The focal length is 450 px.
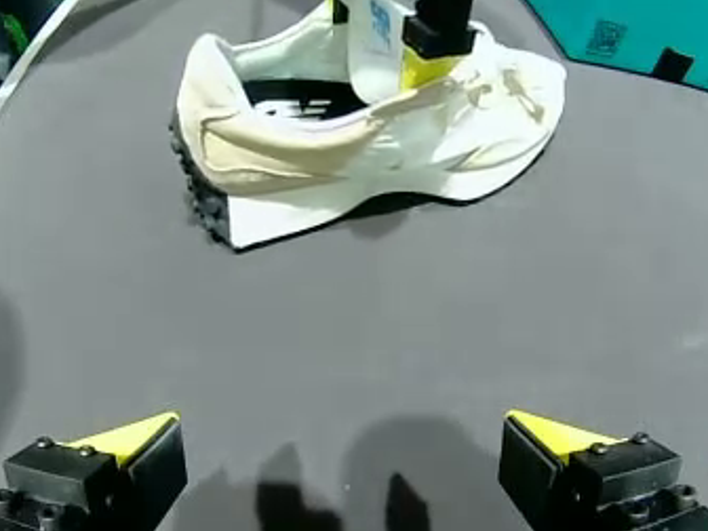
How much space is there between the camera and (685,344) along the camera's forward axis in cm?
25.3

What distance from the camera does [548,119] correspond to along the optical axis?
0.933ft

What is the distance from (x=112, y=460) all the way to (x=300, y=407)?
16.4cm

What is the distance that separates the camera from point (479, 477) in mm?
213

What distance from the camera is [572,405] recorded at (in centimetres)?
23.3

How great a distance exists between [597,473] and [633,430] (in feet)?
0.70

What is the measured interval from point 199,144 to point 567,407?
255 millimetres

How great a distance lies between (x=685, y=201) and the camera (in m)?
0.32

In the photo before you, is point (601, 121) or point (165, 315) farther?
point (601, 121)

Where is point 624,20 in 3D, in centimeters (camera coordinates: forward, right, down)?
(35.7, 28.9, -25.8)

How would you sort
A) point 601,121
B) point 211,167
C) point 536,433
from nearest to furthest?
point 536,433, point 211,167, point 601,121

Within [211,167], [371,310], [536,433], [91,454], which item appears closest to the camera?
[91,454]

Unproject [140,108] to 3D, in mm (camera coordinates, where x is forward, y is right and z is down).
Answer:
(341, -186, -137)

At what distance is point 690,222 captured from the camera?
309 mm

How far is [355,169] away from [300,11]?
0.935 ft

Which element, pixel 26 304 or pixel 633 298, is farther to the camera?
pixel 633 298

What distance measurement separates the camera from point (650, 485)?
64 millimetres

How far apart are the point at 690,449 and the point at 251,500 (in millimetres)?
275

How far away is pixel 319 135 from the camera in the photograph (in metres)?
0.22

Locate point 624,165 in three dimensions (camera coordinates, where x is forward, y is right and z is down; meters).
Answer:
(0.335, 0.239, -0.087)

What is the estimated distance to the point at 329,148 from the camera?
230mm

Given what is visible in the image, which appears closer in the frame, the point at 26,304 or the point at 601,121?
the point at 26,304

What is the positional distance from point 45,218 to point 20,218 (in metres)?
0.03
